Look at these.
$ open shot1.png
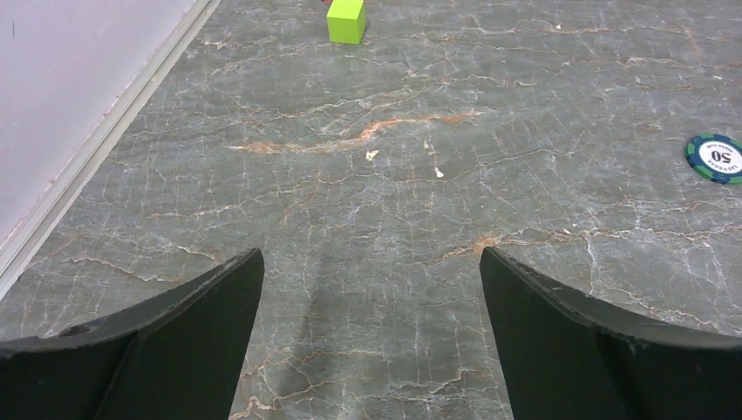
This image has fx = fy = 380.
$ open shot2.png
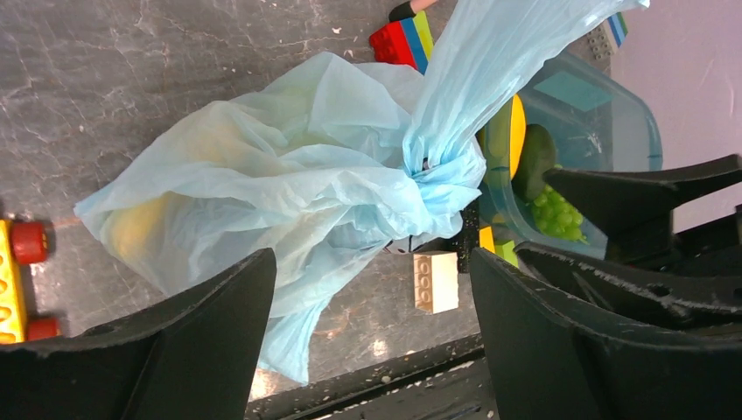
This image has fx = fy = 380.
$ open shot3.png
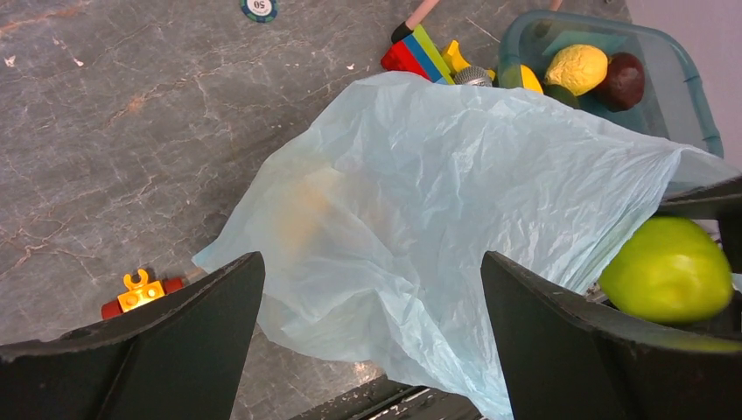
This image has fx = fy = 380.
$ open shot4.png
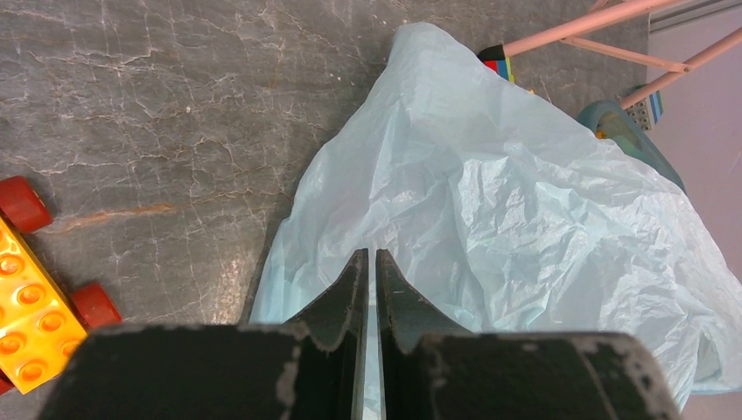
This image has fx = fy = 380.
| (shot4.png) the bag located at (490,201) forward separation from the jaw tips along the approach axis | 59 millimetres |
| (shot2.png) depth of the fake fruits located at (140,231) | 237 millimetres |
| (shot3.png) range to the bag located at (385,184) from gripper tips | 153 millimetres |
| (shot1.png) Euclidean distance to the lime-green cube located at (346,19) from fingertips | 226 millimetres |
